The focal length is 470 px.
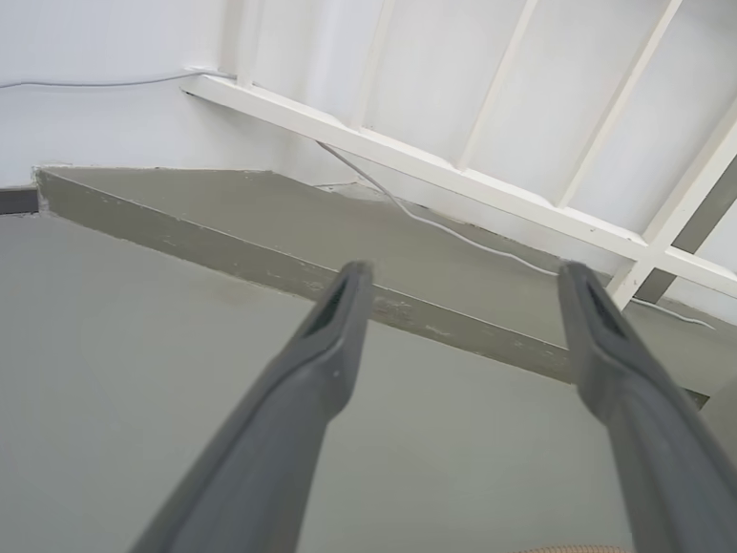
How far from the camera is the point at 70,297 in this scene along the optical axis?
2.285ft

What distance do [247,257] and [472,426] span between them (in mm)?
440

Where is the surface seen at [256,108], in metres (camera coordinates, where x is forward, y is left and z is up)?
(0.778, 0.180, 0.274)

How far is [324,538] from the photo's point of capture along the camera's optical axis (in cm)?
52.9

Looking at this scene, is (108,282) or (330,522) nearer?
(330,522)

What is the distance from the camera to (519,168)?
3.264ft

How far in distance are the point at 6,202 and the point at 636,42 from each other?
111.6 centimetres

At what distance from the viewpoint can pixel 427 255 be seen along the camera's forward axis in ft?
2.910

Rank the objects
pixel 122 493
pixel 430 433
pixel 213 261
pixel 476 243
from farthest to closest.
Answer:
pixel 476 243, pixel 213 261, pixel 430 433, pixel 122 493

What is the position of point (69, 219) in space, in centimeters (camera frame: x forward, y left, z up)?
(80.9, 47.2, 9.3)

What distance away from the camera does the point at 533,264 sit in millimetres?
970

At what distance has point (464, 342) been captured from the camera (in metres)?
0.799

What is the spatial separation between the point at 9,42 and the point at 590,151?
2.741ft

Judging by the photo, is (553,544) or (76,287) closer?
(553,544)

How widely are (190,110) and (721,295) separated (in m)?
1.198

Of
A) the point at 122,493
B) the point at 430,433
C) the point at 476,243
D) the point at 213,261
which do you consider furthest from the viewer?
the point at 476,243

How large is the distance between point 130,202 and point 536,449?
0.727 metres

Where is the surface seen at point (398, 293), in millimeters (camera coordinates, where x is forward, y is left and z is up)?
(773, -51, -27)

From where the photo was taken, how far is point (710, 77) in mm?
808

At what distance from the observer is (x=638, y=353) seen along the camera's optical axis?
72mm

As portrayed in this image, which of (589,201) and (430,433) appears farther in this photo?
(589,201)

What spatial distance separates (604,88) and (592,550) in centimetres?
82.6

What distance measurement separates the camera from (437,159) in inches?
31.15
